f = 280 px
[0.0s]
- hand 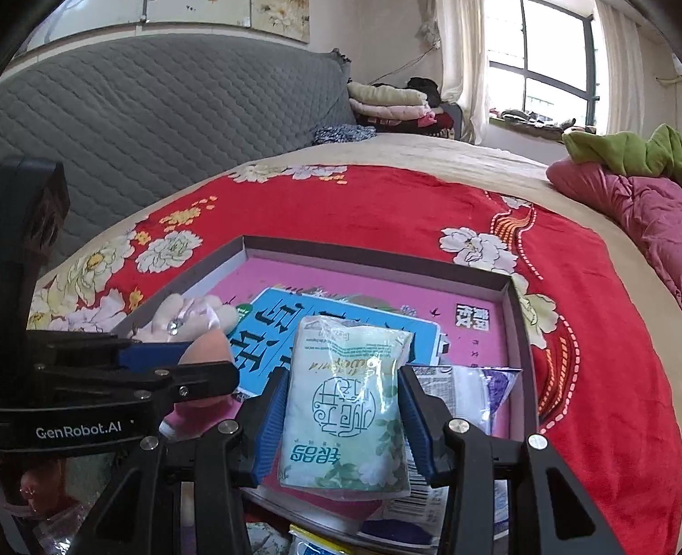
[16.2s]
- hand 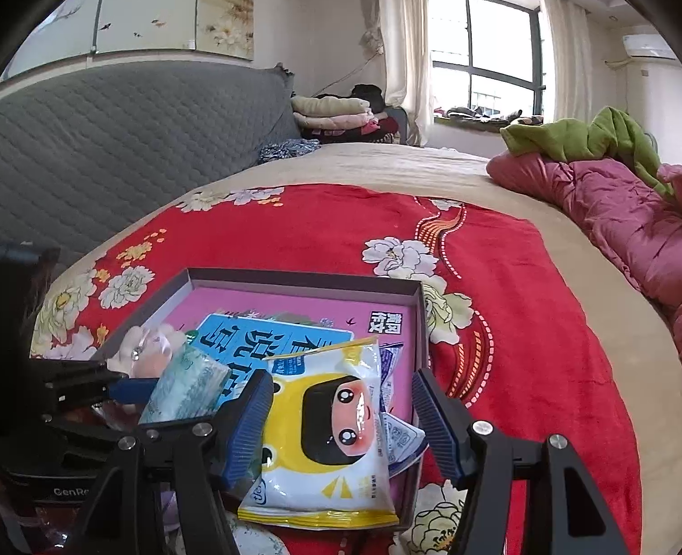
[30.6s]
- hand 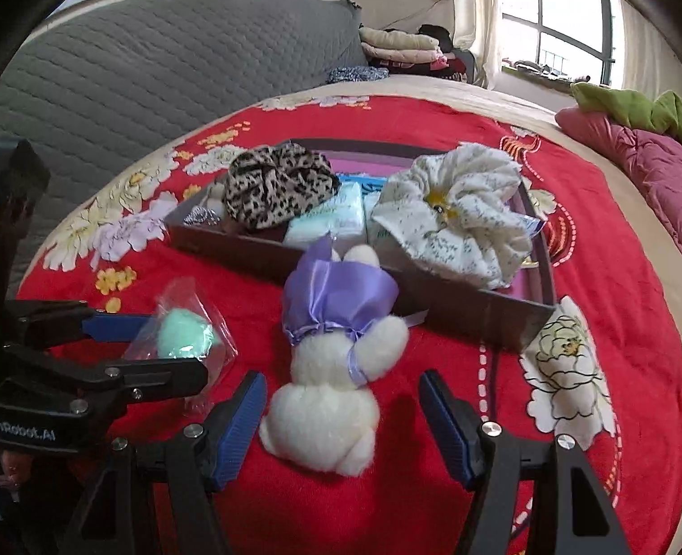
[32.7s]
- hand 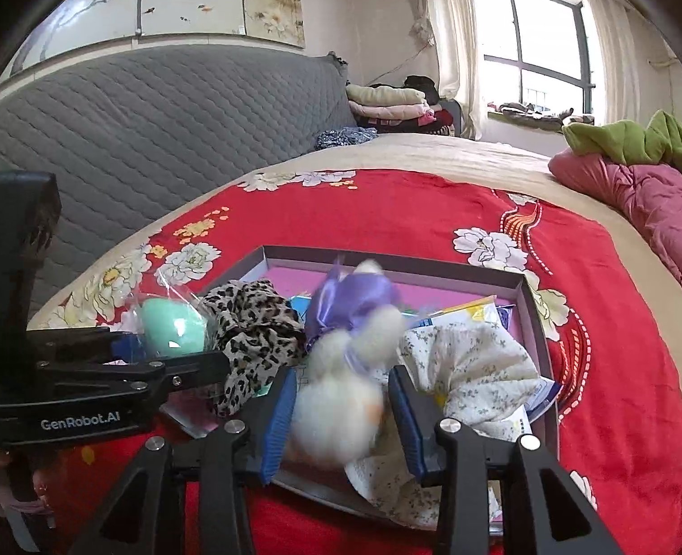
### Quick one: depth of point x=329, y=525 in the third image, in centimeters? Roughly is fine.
8

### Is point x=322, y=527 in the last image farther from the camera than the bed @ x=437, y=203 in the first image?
No

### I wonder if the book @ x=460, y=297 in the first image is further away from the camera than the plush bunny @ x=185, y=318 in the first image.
Yes

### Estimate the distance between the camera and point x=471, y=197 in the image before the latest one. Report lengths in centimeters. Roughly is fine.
13

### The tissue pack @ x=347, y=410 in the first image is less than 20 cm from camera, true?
Yes

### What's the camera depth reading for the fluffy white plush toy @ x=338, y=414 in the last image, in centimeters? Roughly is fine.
9

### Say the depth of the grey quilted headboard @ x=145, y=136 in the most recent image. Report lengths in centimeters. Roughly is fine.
52

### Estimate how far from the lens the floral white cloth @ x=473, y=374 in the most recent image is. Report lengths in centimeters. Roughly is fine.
10

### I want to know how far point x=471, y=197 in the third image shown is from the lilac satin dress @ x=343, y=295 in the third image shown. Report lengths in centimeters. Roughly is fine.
8

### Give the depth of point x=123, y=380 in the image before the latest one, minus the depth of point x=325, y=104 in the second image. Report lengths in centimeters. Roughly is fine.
-149

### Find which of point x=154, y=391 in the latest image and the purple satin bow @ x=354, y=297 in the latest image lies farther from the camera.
purple satin bow @ x=354, y=297 in the latest image

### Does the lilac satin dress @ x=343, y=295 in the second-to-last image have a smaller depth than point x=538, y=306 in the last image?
Yes

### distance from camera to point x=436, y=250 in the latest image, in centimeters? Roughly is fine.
33

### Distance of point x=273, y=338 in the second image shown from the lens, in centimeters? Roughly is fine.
25

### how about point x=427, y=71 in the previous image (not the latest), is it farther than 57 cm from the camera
Yes

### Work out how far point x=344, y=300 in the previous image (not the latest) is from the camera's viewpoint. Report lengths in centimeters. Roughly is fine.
12

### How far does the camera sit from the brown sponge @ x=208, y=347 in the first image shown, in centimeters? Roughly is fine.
15

